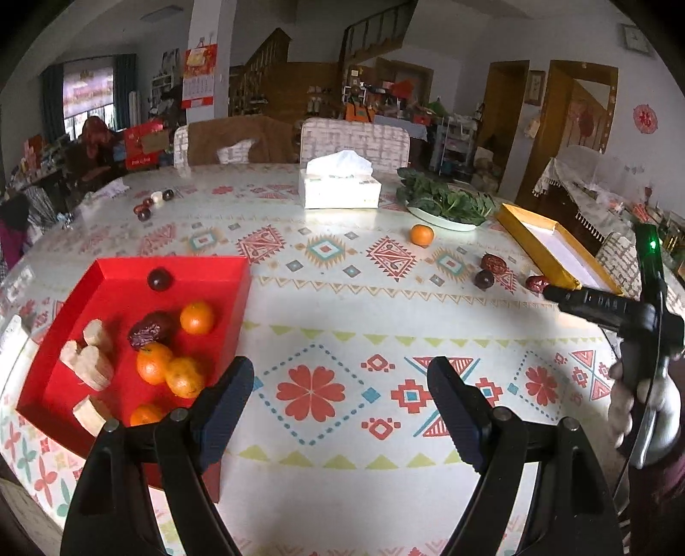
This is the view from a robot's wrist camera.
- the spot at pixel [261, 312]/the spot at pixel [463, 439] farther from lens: spot at pixel [261, 312]
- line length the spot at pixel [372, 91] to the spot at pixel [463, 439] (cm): 323.9
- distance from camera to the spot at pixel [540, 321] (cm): 28.5
